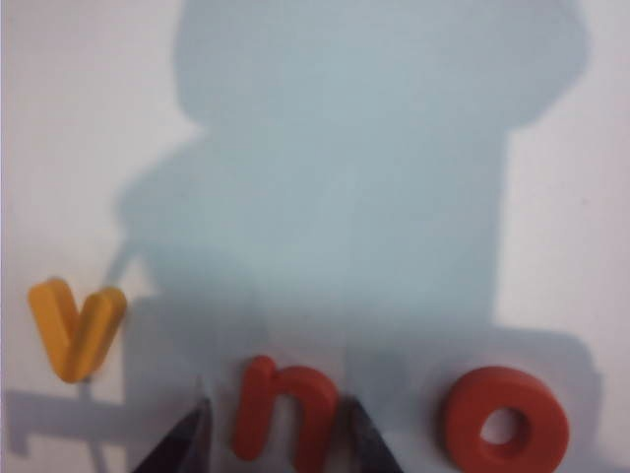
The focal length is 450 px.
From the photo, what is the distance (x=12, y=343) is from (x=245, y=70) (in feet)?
0.29

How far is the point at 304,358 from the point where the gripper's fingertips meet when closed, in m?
0.01

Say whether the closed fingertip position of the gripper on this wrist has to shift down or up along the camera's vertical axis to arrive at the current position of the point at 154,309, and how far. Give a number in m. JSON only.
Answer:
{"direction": "up", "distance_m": 0.020}

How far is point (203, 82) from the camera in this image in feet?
0.31

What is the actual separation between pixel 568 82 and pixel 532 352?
0.05 metres

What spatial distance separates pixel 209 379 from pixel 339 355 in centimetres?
3.2

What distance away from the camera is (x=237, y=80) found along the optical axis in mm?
94

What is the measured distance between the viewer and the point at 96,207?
0.10 m

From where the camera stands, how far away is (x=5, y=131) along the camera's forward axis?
0.343ft

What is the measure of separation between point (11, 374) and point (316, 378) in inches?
3.15

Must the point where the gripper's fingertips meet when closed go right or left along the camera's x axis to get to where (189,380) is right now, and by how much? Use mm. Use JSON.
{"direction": "left", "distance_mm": 22}

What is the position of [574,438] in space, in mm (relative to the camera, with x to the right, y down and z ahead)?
(53, 43, 94)

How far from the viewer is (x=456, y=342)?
95mm

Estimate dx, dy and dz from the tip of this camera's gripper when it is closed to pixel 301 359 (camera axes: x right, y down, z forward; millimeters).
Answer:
(5, -9, 5)

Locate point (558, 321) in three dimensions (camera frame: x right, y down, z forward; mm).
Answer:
(48, 18, 91)

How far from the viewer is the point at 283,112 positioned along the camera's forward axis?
0.307ft

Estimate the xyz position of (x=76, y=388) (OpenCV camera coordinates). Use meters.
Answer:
(-0.061, 0.038, 0.112)

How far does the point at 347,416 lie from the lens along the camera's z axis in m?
0.10

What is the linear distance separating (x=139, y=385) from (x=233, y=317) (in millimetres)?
30

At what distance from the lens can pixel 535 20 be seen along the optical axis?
8.4cm

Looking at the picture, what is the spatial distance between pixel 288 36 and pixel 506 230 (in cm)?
5.9

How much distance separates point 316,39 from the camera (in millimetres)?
90
